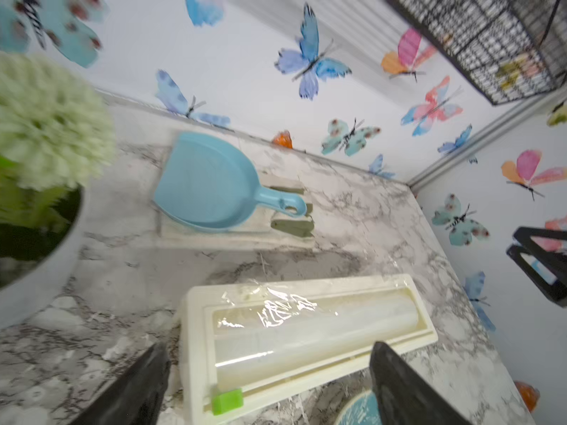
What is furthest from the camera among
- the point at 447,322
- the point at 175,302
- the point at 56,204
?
the point at 447,322

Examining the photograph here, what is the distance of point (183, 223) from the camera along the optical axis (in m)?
0.283

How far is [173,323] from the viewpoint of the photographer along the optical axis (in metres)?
0.240

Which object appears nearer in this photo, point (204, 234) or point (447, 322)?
point (204, 234)

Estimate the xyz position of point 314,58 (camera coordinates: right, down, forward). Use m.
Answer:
(0.049, -0.235, 0.400)

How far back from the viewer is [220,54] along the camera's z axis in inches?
13.80

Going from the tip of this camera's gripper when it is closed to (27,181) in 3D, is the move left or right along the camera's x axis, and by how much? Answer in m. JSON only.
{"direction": "left", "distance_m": 0.120}

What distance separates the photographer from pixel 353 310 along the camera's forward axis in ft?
0.939

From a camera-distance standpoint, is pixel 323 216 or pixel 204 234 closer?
pixel 204 234

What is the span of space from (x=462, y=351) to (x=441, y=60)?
543mm

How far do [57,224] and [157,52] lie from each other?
0.936 ft

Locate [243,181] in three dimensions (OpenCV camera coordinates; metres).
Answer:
(-0.063, -0.044, 0.370)

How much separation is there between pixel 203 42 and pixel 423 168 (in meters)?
0.711

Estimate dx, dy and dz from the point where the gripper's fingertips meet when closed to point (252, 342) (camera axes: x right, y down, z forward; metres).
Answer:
(-0.020, 0.054, 0.110)

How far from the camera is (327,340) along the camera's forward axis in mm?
246

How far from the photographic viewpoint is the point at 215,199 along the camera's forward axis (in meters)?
0.333

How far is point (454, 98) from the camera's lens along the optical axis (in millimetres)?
568

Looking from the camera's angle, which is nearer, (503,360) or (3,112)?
(3,112)

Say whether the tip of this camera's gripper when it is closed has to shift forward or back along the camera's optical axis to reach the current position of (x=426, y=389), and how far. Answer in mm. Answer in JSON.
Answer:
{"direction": "back", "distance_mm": 26}

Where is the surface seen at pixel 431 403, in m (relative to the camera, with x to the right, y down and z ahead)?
(0.038, 0.046, 0.064)

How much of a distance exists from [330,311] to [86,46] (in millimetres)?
434

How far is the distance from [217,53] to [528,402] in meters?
0.958

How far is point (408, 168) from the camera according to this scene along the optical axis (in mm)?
760

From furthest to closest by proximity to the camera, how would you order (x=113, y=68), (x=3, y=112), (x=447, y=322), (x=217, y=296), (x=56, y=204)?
(x=447, y=322)
(x=113, y=68)
(x=217, y=296)
(x=56, y=204)
(x=3, y=112)

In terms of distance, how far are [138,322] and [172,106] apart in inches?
12.58

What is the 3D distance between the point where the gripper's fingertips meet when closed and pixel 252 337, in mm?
124

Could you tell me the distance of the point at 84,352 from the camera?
0.191 meters
